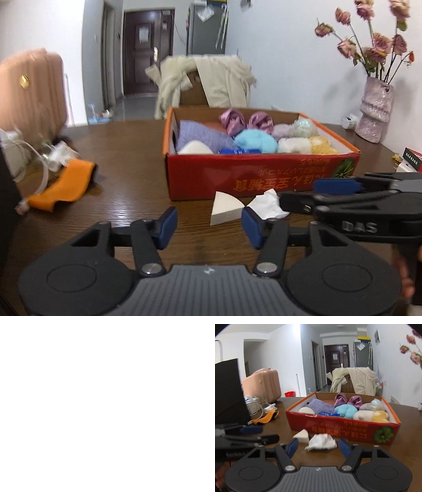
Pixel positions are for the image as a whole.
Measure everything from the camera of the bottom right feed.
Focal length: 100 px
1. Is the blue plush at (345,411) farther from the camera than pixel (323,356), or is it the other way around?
Looks like pixel (323,356).
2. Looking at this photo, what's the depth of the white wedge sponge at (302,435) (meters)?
Looks like 0.25 meters.
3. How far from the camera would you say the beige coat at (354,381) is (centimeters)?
Roughly 92 centimeters.
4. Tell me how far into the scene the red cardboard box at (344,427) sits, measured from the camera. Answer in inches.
It's about 9 inches away.
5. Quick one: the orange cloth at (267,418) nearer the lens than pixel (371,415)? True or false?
False.
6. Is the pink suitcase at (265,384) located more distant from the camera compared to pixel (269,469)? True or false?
True.
